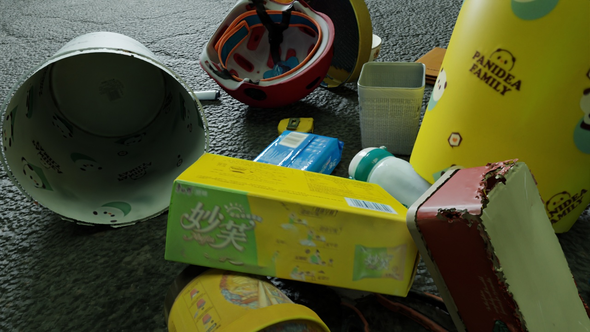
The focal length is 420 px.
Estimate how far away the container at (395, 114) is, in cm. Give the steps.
Edges: (393, 62), (393, 154)
True size: about 13.6 cm
Size in pixels = 154 - 62 = 92 px
Distance from the camera = focal length * true size / size in pixels = 420 * 13.6 / 92 = 62.1 cm
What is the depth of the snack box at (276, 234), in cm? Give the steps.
Edges: (168, 210), (417, 251)
True size: about 24.7 cm
Size in pixels = sqrt((417 - 168)^2 + (251 - 210)^2) = 252 px
Distance from the camera = focal length * true size / size in pixels = 420 * 24.7 / 252 = 41.2 cm
